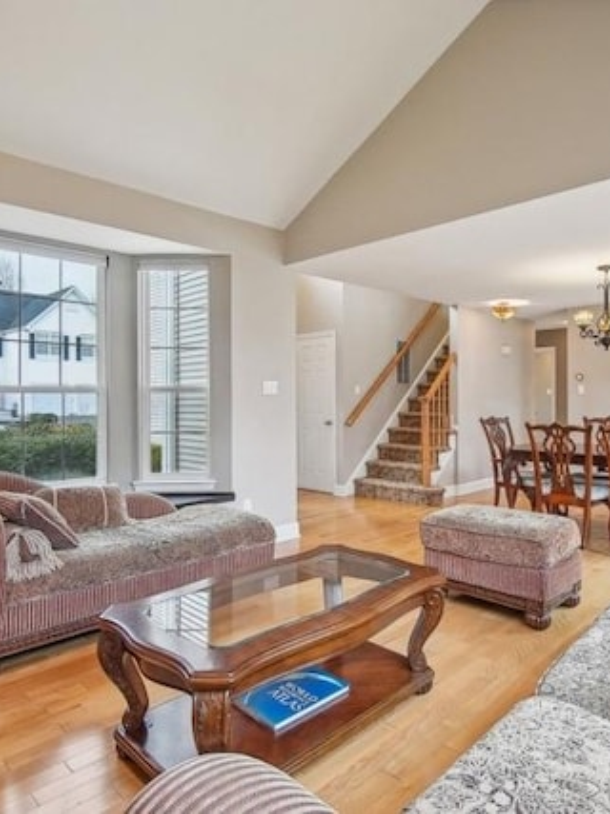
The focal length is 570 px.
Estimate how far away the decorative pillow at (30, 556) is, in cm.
263.3
